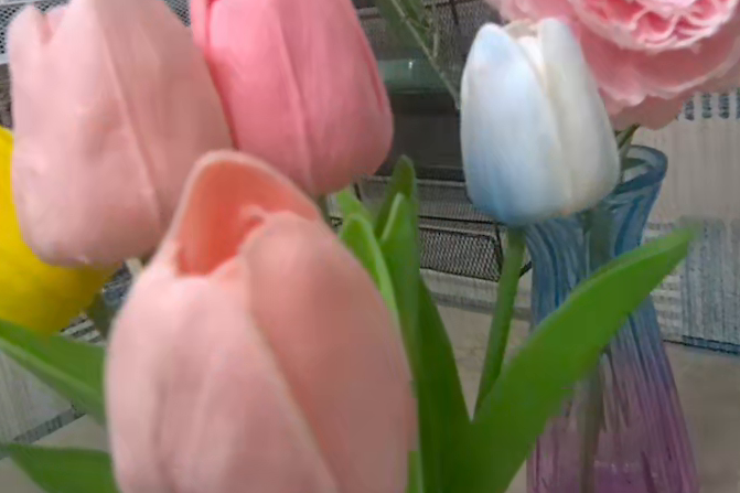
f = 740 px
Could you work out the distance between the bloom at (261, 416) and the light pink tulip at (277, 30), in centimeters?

Just about 7.8 cm.

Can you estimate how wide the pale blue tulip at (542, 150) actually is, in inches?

1.2 in, roughly.

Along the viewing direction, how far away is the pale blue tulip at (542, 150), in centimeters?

15.8 cm.

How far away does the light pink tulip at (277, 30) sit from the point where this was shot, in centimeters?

Its depth is about 13.0 cm.

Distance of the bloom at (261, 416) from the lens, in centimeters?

Around 7.0 cm.

